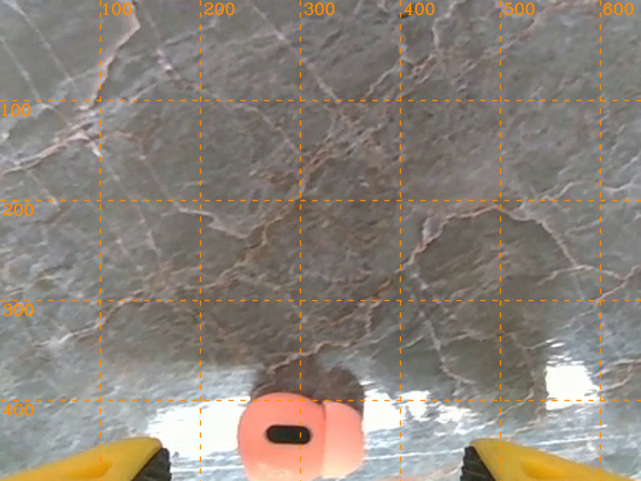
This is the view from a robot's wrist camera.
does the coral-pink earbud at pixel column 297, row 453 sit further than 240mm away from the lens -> no
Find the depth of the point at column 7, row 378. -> 116mm
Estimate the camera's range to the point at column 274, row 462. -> 101mm
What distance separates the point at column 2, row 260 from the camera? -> 109mm
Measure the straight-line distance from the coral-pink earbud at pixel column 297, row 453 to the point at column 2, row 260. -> 62mm
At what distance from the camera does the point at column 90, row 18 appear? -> 96mm
